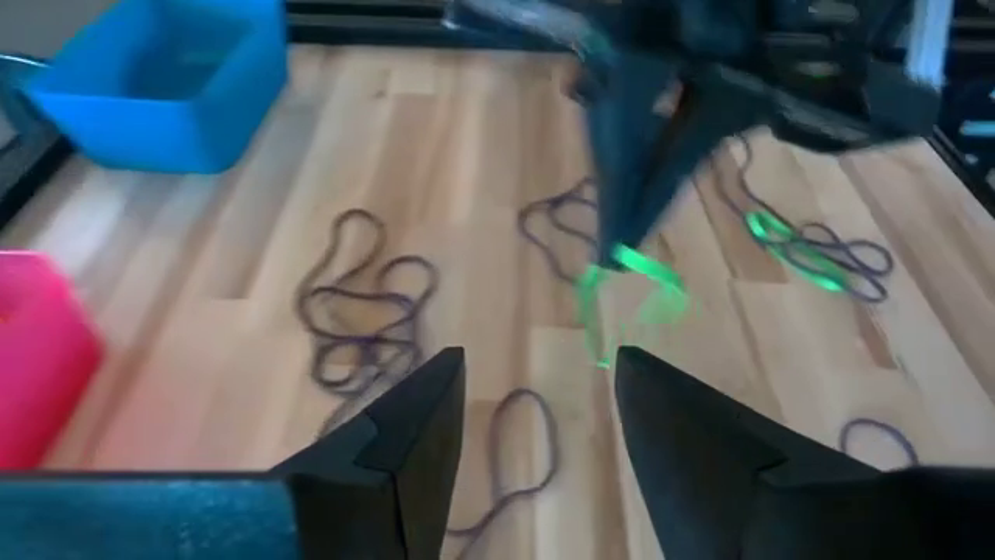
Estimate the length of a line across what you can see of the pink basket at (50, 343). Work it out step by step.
True span ≈ 9.2 cm
Edge pixels: (51, 263), (51, 444)
Apparent span = 444 - 263 = 181 px
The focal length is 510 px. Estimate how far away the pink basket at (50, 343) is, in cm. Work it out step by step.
Depth = focal length * true span / apparent span = 510 * 9.2 / 181 = 25.9 cm
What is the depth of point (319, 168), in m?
0.397
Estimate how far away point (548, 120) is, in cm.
44.6
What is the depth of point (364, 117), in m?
0.441
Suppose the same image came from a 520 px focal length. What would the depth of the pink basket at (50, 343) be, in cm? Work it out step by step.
Depth = focal length * true span / apparent span = 520 * 9.2 / 181 = 26.4 cm
